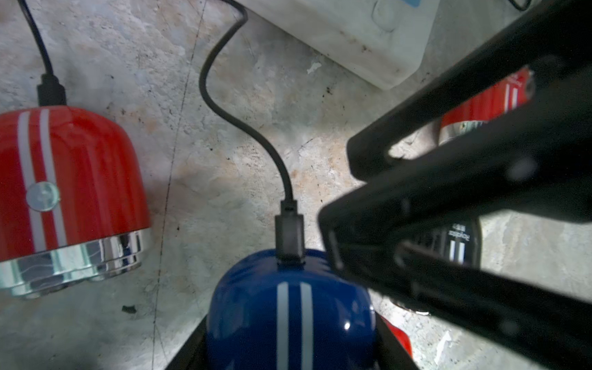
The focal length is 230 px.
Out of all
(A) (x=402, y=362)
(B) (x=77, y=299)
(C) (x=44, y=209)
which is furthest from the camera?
(B) (x=77, y=299)

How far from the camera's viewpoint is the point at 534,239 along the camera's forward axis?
0.20m

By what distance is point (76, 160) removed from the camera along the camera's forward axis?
0.09m

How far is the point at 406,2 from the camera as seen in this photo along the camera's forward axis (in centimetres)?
13.5

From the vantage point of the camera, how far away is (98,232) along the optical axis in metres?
0.09

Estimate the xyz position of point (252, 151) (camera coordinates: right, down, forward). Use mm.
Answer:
(-26, -18, 137)

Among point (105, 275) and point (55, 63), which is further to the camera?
point (55, 63)

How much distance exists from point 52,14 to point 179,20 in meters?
0.06

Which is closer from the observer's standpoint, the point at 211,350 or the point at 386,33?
the point at 211,350

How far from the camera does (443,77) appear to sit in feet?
0.23

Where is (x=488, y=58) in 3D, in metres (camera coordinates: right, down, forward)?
(0.052, -0.032, 0.064)

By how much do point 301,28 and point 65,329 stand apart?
191mm

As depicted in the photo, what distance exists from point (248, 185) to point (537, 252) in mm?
244

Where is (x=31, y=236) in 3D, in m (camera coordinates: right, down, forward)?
(-0.096, 0.017, 0.081)

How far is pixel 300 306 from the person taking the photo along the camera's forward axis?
0.199 feet

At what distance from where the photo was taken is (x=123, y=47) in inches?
4.80

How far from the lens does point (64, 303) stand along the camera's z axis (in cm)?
10.9

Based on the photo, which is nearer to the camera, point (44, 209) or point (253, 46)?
point (44, 209)

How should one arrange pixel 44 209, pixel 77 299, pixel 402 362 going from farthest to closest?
pixel 77 299
pixel 44 209
pixel 402 362

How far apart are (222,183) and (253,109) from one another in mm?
45

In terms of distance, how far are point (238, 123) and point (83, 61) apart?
0.267ft

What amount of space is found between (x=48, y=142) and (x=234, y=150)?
0.250ft

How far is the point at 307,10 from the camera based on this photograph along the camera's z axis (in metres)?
0.12
